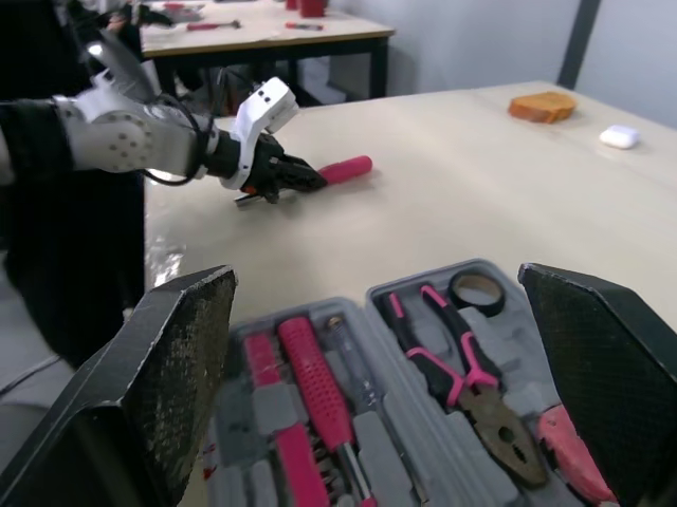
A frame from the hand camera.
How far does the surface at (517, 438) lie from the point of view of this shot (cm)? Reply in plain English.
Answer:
From where the picture was taken, the surface at (517, 438) is about 23cm away.
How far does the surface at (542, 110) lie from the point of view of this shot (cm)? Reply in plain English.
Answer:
From where the picture was taken, the surface at (542, 110) is about 64cm away.
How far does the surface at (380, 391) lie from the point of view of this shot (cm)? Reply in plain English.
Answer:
From where the picture was taken, the surface at (380, 391) is about 26cm away.
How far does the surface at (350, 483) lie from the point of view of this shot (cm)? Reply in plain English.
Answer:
From where the picture was taken, the surface at (350, 483) is about 22cm away.
